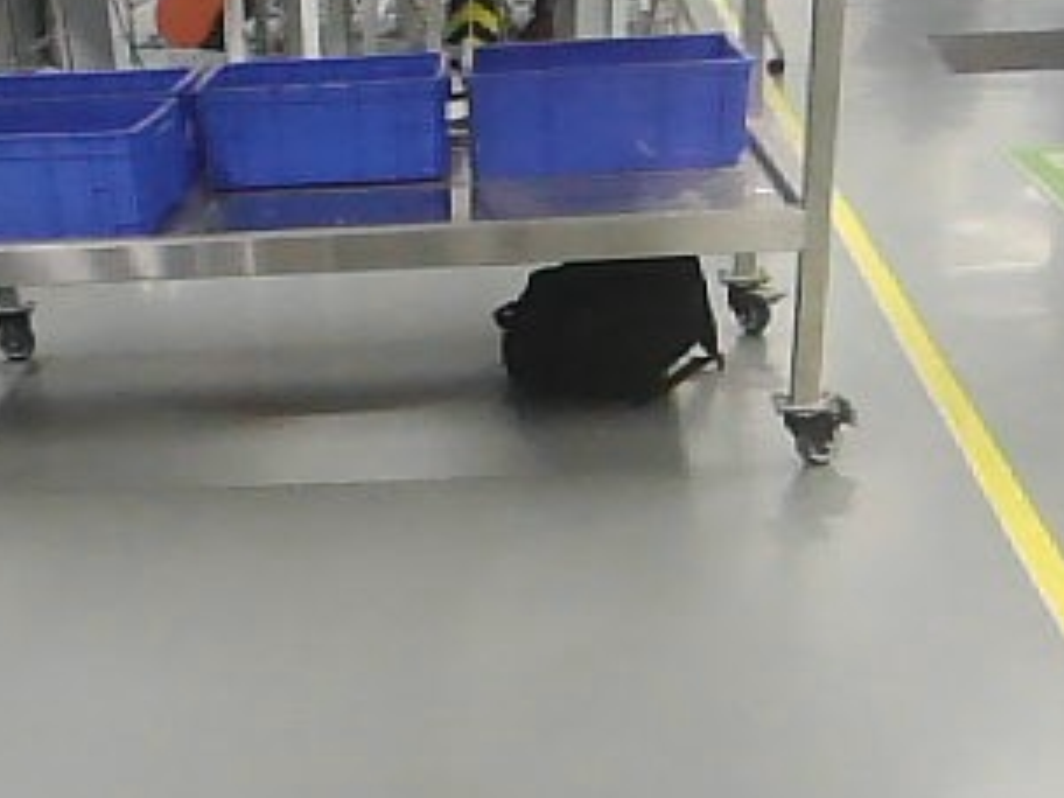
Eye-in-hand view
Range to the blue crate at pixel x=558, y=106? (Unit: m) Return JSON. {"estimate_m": 2.70}
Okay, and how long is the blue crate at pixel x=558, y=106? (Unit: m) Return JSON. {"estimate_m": 0.42}
